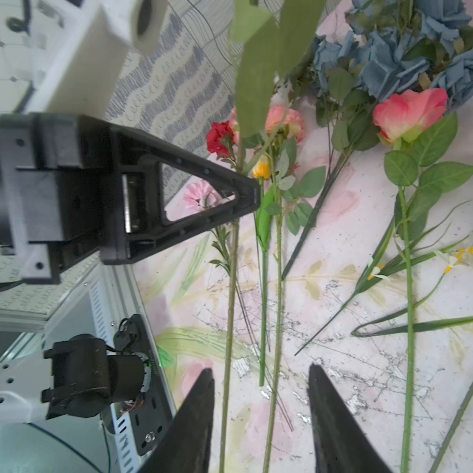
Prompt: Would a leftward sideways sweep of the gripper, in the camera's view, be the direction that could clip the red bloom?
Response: yes

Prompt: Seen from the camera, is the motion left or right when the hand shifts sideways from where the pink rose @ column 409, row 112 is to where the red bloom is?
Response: left

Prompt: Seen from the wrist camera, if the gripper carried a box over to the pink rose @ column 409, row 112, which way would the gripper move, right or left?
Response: right

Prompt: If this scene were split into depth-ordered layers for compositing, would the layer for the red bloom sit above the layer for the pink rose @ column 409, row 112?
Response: no

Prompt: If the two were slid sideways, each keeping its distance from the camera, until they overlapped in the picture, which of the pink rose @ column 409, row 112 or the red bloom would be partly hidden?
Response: the red bloom

